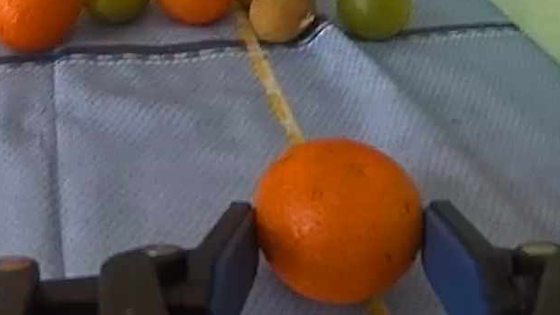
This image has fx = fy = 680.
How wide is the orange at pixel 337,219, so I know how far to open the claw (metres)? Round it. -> about 0.04 meters
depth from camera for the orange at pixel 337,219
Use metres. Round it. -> about 0.14 meters
